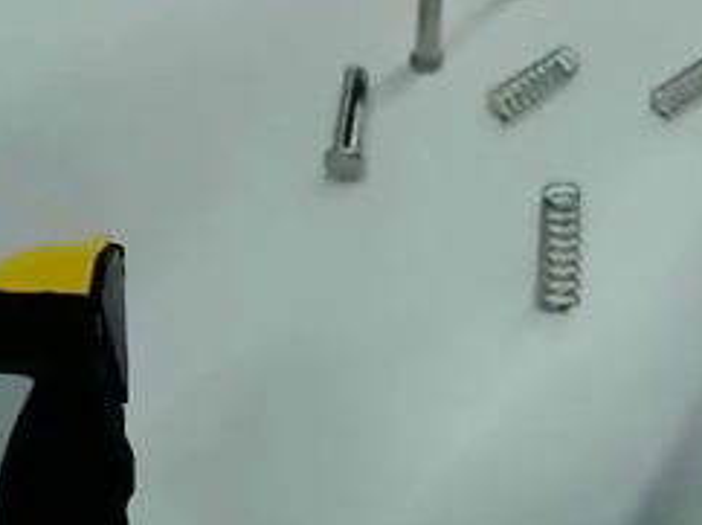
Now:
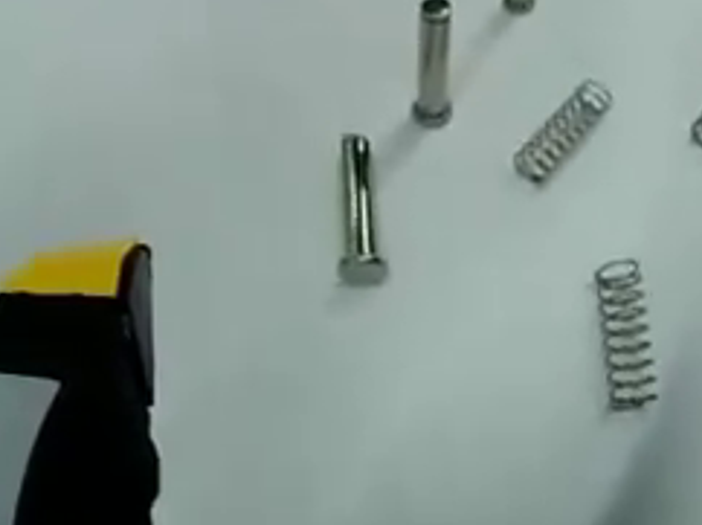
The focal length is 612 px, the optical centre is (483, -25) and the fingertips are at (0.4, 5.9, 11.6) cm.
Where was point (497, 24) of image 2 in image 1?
[496, 3]
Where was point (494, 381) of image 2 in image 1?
[441, 269]
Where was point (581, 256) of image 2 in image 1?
[534, 182]
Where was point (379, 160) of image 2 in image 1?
[375, 90]
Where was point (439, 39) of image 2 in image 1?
out of view
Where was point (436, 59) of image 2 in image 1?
[432, 15]
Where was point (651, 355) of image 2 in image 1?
[579, 267]
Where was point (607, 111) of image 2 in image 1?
[575, 74]
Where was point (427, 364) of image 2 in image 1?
[386, 247]
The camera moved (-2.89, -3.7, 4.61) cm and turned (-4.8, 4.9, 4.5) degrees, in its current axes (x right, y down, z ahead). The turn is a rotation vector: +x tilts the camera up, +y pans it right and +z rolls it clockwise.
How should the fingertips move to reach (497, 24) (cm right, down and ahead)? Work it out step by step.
Match in image 1: (496, 3)
Lens distortion: small
Without the rotation = (496, 3) rotated by (4.8, -4.9, -4.5) degrees = (444, -47)
Disparity in y = -47 - 24 = -71 px
Pixels from centre = -47 - (-25) = -22 px
Depth = (focal length · move down - pixels from centre · move ahead) / disparity = (612 · (-3.7) - (-22) · 4.61) / (-71) = (-2264.4 - (-101.42)) / (-71) = -2162.98 / (-71) = 30.5 cm
Right of the camera = (x - centre x) · depth / focal length = (497 - 483) · 30.5 / 612 = 0.7 cm
Down from the camera = (y - centre y) · depth / focal length = (24 - (-25)) · 30.5 / 612 = 2.4 cm
From the fingertips = (right, down, depth) - fingertips = (0.7, 2.4, 30.5) - (0.4, 5.9, 11.6) = (0.3, -3.5, 18.9) cm
Is that point where the fingertips would close? no
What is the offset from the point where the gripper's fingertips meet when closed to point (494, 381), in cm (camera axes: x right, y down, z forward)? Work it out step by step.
Match in image 1: (441, 269)
Lens distortion: too large to triangulate
Depth ≈ 16.0 cm
Right of the camera ≈ 0.3 cm
Down from the camera ≈ 12.6 cm
From the fingertips = (right, down, depth) - fingertips = (0.3, 12.6, 16.0) - (0.4, 5.9, 11.6) = (-0.1, 6.7, 4.4) cm
Is that point where the fingertips would close? no
